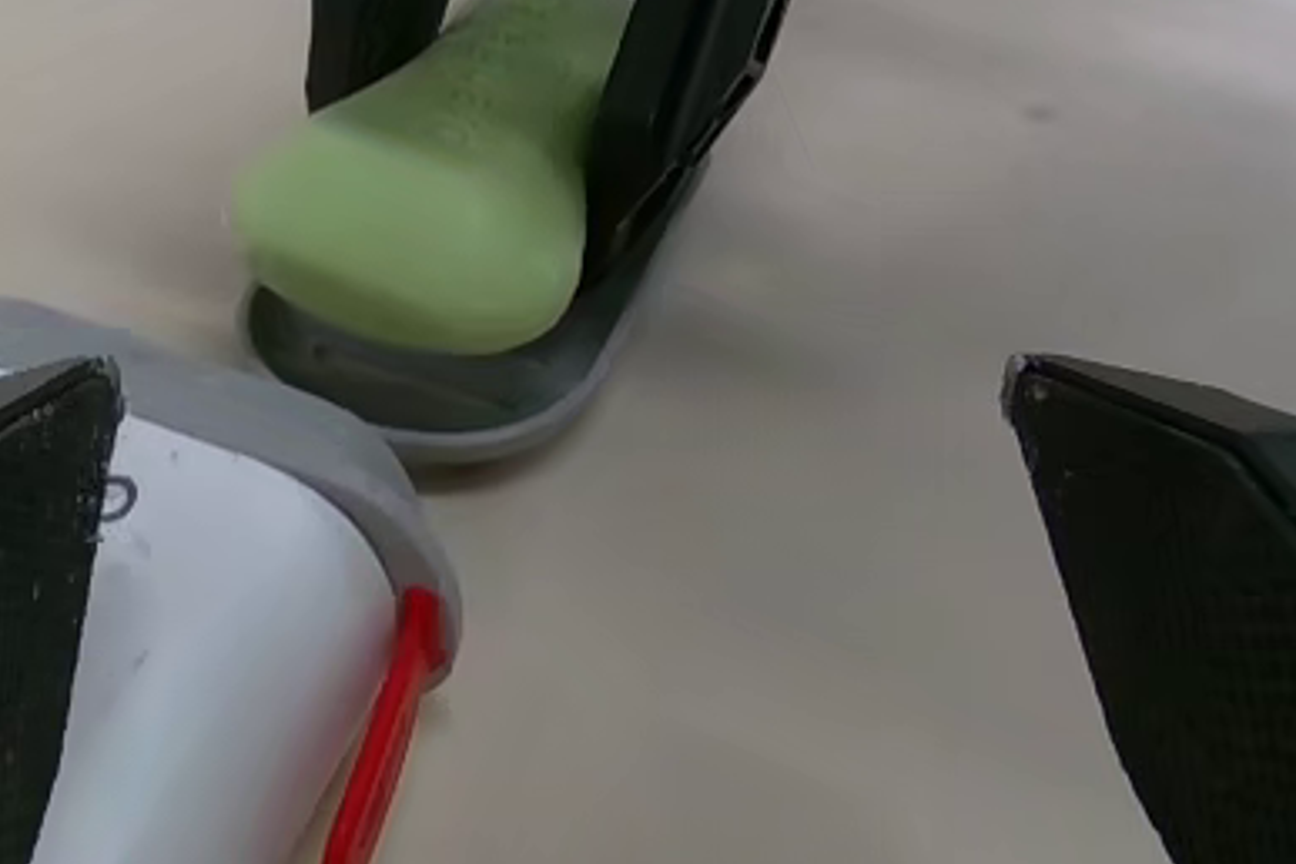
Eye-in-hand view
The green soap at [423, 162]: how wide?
3.8 centimetres.

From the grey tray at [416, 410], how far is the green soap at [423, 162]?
3.2 centimetres.

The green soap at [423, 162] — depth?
16.8 centimetres.

